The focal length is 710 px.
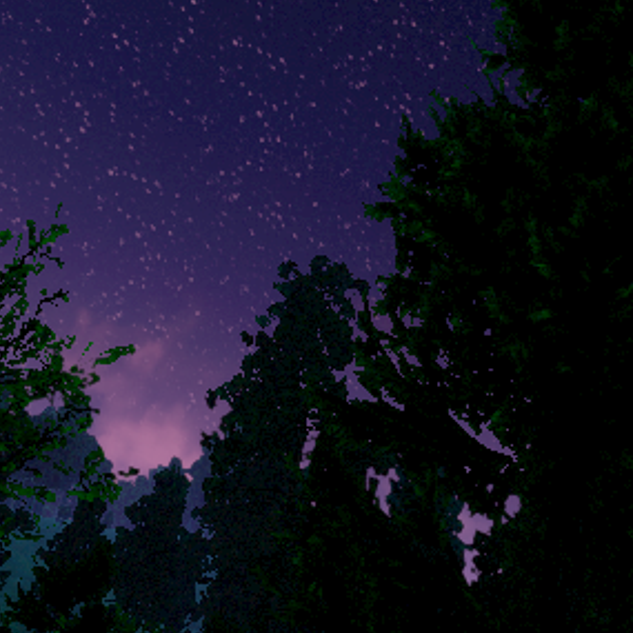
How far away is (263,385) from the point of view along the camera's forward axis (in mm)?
71118

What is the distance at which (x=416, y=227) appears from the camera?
10367 mm

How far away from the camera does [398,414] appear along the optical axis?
9.98 m

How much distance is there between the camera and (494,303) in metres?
7.89

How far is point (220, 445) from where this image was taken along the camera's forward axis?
2992 inches

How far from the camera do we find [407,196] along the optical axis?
8675 mm

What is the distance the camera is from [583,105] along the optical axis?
8786 mm
